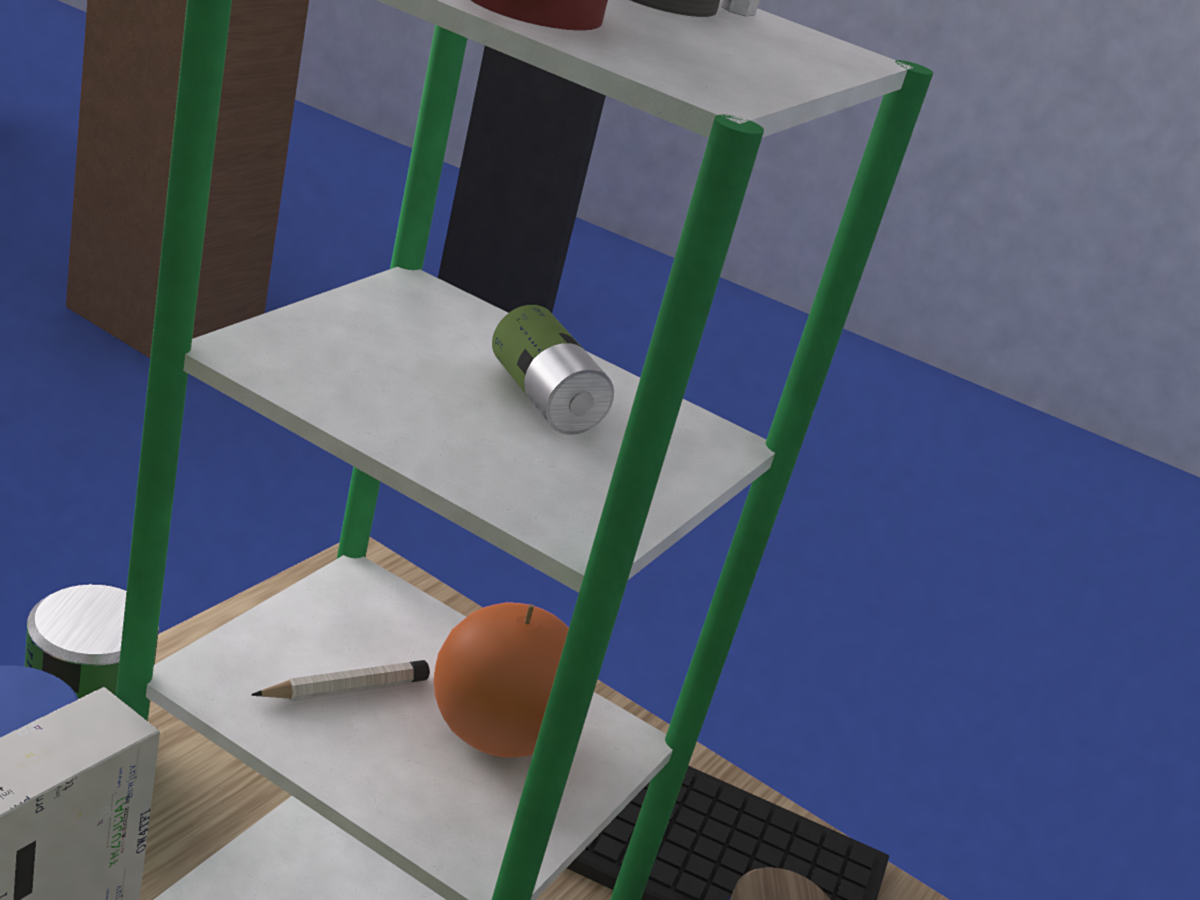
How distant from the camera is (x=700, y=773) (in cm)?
103.6

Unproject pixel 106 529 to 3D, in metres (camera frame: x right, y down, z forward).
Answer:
(-0.802, 0.129, 2.412)

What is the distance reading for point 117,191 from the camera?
2817 millimetres

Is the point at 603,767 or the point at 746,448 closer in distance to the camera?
the point at 746,448

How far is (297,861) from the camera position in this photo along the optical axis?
889mm

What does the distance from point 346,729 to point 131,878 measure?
0.428 feet

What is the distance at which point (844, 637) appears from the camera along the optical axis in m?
2.656

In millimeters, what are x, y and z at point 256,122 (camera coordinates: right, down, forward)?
(-645, -615, 2788)

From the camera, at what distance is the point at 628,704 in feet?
3.626

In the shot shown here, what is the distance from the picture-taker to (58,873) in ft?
2.234

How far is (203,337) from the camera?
0.650 metres

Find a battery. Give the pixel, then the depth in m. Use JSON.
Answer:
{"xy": [552, 369], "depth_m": 0.642}

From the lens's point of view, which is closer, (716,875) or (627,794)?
(627,794)

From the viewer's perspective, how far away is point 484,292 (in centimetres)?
324.8

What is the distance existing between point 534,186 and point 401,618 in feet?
7.764

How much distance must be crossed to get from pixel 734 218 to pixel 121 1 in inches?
97.16

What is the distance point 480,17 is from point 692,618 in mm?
2141

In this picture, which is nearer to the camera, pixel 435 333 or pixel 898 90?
pixel 898 90
